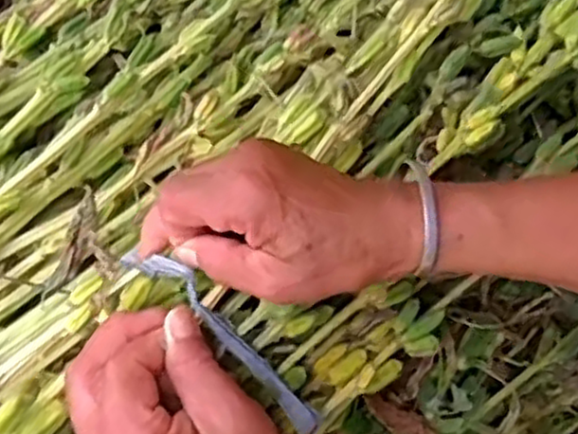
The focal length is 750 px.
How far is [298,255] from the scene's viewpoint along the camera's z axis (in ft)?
1.05

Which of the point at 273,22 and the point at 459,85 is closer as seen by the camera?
the point at 459,85

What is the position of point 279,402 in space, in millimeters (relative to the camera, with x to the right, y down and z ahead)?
(-5, 96, 386)

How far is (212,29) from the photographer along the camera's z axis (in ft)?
1.79

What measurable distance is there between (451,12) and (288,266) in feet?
0.60

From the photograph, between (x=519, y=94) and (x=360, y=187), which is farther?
(x=519, y=94)

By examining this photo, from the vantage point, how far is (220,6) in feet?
1.84

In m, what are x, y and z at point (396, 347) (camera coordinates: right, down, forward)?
(0.062, 0.075, 0.427)

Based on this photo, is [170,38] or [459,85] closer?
[459,85]

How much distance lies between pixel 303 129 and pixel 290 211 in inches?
3.93

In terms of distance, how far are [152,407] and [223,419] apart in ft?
0.10

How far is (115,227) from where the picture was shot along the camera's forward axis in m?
0.48

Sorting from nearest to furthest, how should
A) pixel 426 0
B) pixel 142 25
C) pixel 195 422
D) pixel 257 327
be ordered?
1. pixel 195 422
2. pixel 257 327
3. pixel 426 0
4. pixel 142 25

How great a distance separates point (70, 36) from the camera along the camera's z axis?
0.55m

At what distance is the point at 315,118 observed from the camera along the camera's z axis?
407 mm

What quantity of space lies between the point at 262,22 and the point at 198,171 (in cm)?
26.1

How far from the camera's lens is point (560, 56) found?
41.4 centimetres

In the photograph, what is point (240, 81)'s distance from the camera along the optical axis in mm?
533

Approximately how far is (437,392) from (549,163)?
6.25 inches

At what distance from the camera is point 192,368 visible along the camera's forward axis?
0.33 m

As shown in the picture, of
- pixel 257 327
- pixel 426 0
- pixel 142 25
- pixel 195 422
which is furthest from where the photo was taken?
pixel 142 25

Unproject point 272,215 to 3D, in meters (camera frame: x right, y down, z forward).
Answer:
(-0.007, -0.001, 0.317)

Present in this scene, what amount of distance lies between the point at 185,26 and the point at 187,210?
0.860ft
